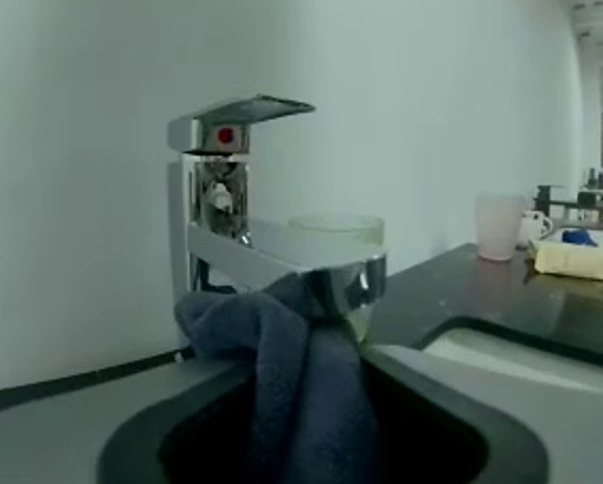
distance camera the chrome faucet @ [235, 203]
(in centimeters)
18 cm
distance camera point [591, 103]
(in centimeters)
280 cm
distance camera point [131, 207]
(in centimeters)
22 cm
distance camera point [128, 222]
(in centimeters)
22 cm
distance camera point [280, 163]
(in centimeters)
30 cm
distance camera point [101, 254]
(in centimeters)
21 cm
